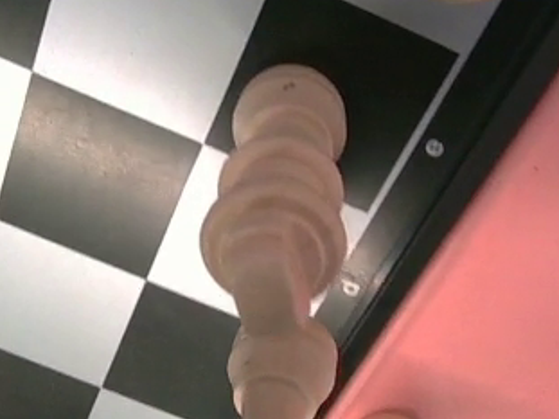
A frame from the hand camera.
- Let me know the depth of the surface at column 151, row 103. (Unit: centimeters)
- It's roughly 12.0 centimeters from the lens.
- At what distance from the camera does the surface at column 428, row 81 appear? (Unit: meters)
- Roughly 0.116 meters.
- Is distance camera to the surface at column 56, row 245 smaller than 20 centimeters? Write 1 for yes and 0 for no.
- 1
